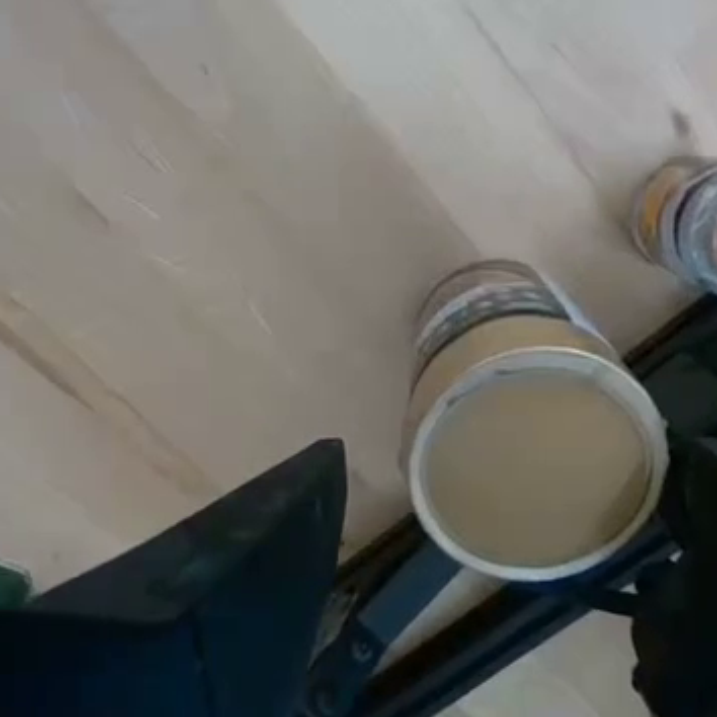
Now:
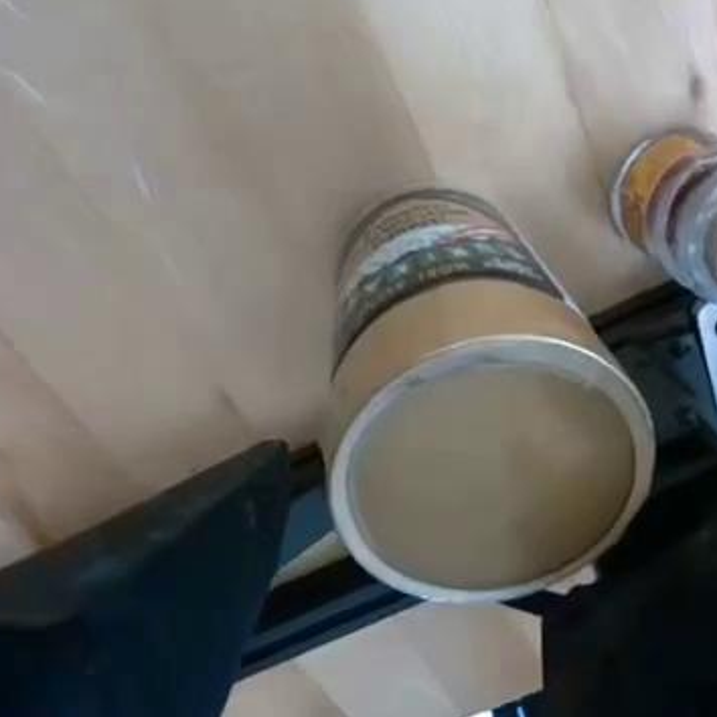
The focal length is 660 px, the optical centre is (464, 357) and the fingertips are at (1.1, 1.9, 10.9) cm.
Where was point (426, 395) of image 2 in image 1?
[465, 409]
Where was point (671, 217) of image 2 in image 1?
[675, 235]
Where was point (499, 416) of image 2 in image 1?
[524, 415]
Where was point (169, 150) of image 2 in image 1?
[271, 284]
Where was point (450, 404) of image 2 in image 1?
[483, 412]
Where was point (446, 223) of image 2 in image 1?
[479, 286]
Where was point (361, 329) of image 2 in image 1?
[419, 377]
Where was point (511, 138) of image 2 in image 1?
[530, 206]
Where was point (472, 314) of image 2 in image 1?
[488, 343]
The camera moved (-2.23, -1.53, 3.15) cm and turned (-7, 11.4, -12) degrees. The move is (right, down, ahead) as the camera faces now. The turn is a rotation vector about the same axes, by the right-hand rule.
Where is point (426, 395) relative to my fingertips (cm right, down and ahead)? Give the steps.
Same point in image 1: (465, 409)
Lens distortion: small
Corrected for the turn = (465, 409) rotated by (7, -11.4, 12) degrees = (330, 314)
Shift in x = 330 - 426 = -96 px
Pixels from centre = 330 - 464 = -134 px
Depth = (focal length * move right - pixels from centre * move ahead) / shift = (660 * (-2.23) - (-134) * 3.15) / (-96) = (-1471.8 - (-422.1)) / (-96) = -1049.7 / (-96) = 10.9 cm
Right of the camera = (x - centre x) * depth / focal length = (426 - 464) * 10.9 / 660 = -0.6 cm
Down from the camera = (y - centre y) * depth / focal length = (395 - 357) * 10.9 / 660 = 0.6 cm
Offset = (right, down, depth) - fingertips = (-0.6, 0.6, 10.9) - (1.1, 1.9, 10.9) = (-1.7, -1.3, 0.0) cm
Between the fingers? maybe
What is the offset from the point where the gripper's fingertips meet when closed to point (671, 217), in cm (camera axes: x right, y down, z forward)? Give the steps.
Same point in image 1: (675, 235)
Lens distortion: small
Corrected for the turn = (675, 235) rotated by (7, -11.4, 12) degrees = (570, 190)
Shift in x = 570 - 671 = -101 px
Pixels from centre = 570 - 464 = 106 px
Depth = (focal length * move right - pixels from centre * move ahead) / shift = (660 * (-2.23) - 106 * 3.15) / (-101) = (-1471.8 - 333.9) / (-101) = -1805.7 / (-101) = 17.9 cm
Right of the camera = (x - centre x) * depth / focal length = (671 - 464) * 17.9 / 660 = 5.6 cm
Down from the camera = (y - centre y) * depth / focal length = (217 - 357) * 17.9 / 660 = -3.8 cm
Offset = (right, down, depth) - fingertips = (5.6, -3.8, 17.9) - (1.1, 1.9, 10.9) = (4.5, -5.7, 7.0) cm
Between the fingers? no
